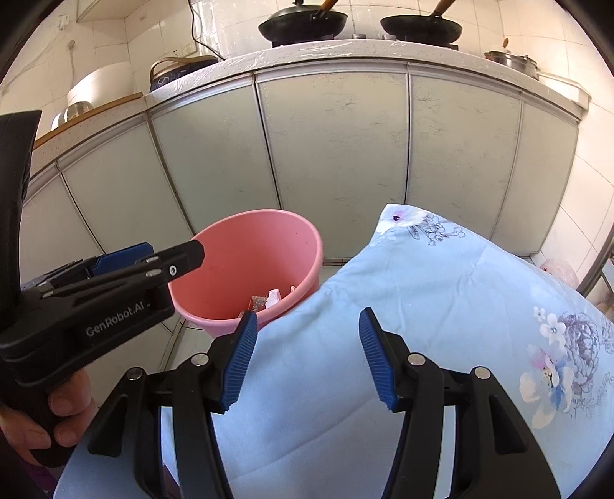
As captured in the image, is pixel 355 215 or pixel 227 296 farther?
pixel 355 215

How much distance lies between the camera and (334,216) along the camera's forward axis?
76.3 cm

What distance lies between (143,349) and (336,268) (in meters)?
0.744

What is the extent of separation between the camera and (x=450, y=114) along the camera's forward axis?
0.478m

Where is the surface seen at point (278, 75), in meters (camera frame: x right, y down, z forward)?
(-0.075, -0.453, 0.476)

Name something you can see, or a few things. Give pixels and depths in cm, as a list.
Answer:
- light blue floral cloth [441,307]: 22.2 cm

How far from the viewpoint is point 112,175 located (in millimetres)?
454

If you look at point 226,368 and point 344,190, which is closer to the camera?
point 226,368

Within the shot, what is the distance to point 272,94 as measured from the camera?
20.19 inches

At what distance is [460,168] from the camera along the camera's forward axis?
22.83 inches

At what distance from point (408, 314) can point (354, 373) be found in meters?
0.084

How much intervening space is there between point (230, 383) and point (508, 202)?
955 mm

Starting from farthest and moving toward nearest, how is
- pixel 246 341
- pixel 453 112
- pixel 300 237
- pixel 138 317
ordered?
1. pixel 453 112
2. pixel 300 237
3. pixel 246 341
4. pixel 138 317

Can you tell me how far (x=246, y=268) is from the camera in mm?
436

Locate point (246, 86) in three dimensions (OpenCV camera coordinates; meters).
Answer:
(-0.163, -0.442, 0.498)

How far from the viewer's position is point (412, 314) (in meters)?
0.223

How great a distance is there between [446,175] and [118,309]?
774mm

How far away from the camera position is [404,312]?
22.6 centimetres
